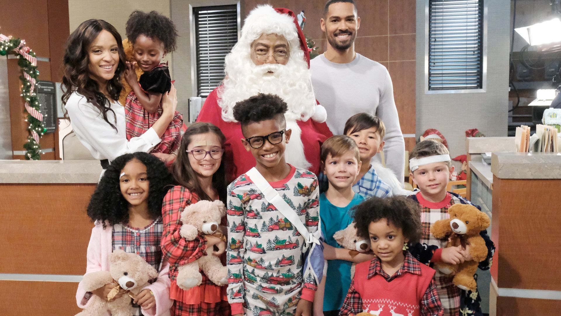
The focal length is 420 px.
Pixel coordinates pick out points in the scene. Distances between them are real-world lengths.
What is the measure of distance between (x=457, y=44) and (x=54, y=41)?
6299 millimetres

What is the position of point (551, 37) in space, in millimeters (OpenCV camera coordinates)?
(3832, -1698, 5910)

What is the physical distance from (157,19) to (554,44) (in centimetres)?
608

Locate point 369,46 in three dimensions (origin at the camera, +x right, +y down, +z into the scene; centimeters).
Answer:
(142, -178, 668)

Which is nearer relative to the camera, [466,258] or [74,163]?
[466,258]

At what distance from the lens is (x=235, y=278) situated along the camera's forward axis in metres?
1.73

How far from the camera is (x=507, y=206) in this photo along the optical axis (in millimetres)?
2059

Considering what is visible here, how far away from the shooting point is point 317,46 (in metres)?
6.84

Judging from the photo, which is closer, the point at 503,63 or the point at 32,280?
the point at 32,280

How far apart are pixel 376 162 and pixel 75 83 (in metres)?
1.63

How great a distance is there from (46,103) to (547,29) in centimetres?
728

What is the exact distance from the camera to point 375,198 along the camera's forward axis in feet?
5.87

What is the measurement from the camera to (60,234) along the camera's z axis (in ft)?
7.66

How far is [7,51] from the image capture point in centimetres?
546

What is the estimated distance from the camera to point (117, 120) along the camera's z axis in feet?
6.66

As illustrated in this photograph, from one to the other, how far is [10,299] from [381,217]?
2184mm

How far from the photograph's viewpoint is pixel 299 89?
2193 mm

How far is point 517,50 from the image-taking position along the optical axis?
727 centimetres

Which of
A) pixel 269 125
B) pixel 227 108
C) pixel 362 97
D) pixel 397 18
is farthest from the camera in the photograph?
pixel 397 18

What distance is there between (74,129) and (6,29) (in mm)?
5056

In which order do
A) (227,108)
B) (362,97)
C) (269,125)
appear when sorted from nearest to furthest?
1. (269,125)
2. (227,108)
3. (362,97)

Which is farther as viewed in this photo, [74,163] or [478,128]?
[478,128]

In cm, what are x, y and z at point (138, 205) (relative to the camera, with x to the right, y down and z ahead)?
(-67, 22, 196)
